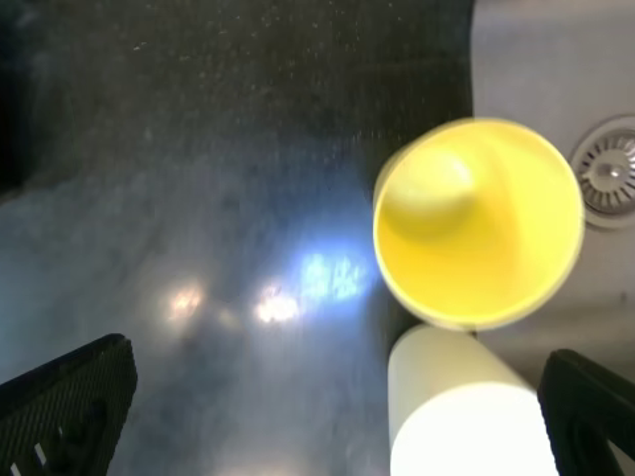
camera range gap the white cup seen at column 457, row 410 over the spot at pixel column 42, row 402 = 10.7 cm
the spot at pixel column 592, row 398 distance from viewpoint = 7.6 cm
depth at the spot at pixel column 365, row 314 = 24.8 cm
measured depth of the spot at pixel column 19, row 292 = 23.7 cm
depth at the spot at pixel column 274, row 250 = 23.7 cm
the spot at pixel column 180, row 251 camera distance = 23.4 cm
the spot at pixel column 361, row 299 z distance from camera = 24.6 cm
